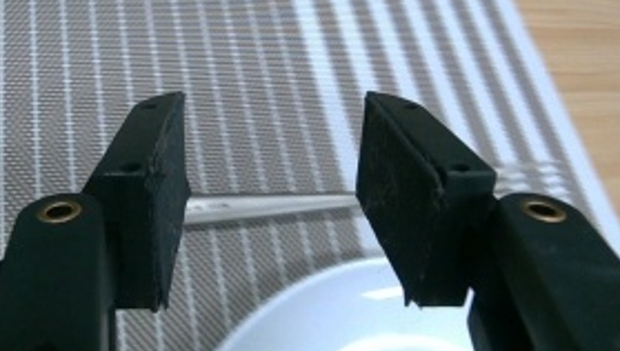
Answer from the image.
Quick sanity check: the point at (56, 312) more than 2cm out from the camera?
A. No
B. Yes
B
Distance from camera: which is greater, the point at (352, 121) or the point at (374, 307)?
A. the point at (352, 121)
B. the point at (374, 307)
A
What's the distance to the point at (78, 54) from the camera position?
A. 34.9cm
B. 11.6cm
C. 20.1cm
C
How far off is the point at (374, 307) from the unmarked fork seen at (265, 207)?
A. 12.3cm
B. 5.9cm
B
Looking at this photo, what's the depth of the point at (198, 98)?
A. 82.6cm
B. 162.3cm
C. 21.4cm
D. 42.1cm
C
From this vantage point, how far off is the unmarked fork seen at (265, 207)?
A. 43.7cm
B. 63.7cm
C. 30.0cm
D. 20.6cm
D
